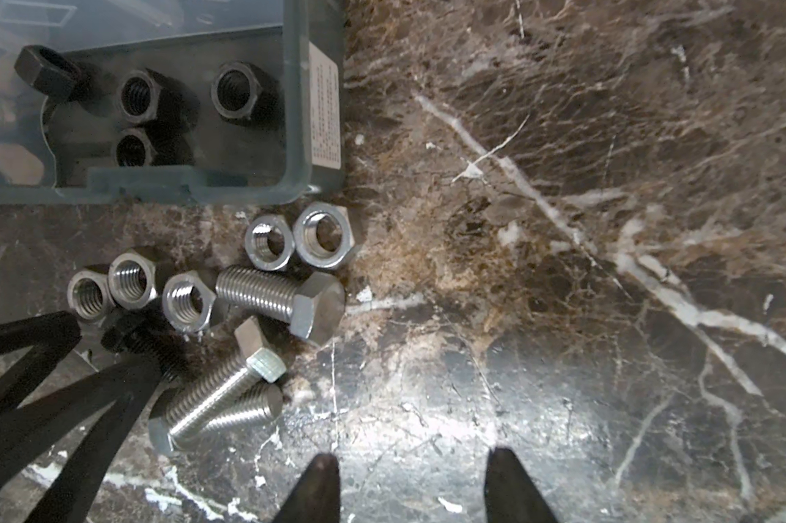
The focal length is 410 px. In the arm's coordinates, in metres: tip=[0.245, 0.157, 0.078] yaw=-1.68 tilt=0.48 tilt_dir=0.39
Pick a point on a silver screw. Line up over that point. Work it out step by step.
Silver screw: pixel (257, 408)
Spot straight below the gripper: (454, 366)
Gap right in the picture ≈ -0.079 m
Gap up in the picture ≈ -0.018 m
Picture right, in the arm's axes = (cos(yaw), sin(yaw)) = (cos(-1.68), sin(-1.68)) = (-0.109, -0.994)
Picture up, in the arm's axes = (-sin(yaw), cos(yaw)) = (0.994, -0.109)
Move = gap right × picture right + gap up × picture up = -0.079 × (-0.109, -0.994) + (-0.018) × (0.994, -0.109) = (-0.009, 0.080) m
Target = tip + move = (0.245, 0.157) + (-0.009, 0.080) = (0.236, 0.237) m
Distance to move = √((-0.009)² + 0.080²) = 0.081 m
Lined up before the move (within 0.02 m)? 0.081 ≥ 0.02, so no
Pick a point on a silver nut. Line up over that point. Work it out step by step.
Silver nut: pixel (323, 258)
Spot straight below the gripper: (454, 366)
Gap right in the picture ≈ -0.049 m
Gap up in the picture ≈ 0.040 m
Picture right, in the arm's axes = (cos(yaw), sin(yaw)) = (cos(-1.68), sin(-1.68)) = (-0.109, -0.994)
Picture up, in the arm's axes = (-sin(yaw), cos(yaw)) = (0.994, -0.109)
Move = gap right × picture right + gap up × picture up = -0.049 × (-0.109, -0.994) + 0.040 × (0.994, -0.109) = (0.045, 0.044) m
Target = tip + move = (0.245, 0.157) + (0.045, 0.044) = (0.290, 0.201) m
Distance to move = √(0.045² + 0.044²) = 0.063 m
Lined up before the move (within 0.02 m)? 0.063 ≥ 0.02, so no
